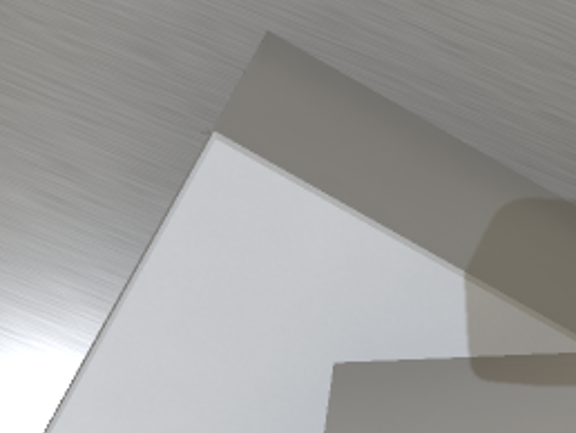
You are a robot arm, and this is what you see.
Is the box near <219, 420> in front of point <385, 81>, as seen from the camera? Yes
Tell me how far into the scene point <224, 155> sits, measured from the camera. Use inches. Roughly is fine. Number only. 9
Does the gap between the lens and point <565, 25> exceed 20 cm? Yes
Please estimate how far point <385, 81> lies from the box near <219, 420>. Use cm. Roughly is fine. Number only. 10
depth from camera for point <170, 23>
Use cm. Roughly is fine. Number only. 31
